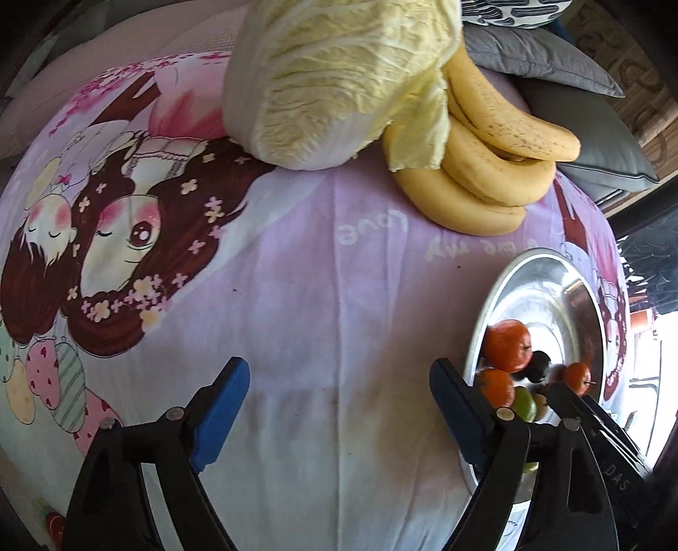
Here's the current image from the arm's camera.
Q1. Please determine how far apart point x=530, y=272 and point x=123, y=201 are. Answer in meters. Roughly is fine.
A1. I get 0.34 m.

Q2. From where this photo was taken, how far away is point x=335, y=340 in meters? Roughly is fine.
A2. 0.15 m, roughly.

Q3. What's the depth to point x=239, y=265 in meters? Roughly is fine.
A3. Somewhere near 0.15 m.

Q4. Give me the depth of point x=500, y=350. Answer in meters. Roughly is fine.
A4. Its depth is about 0.15 m.

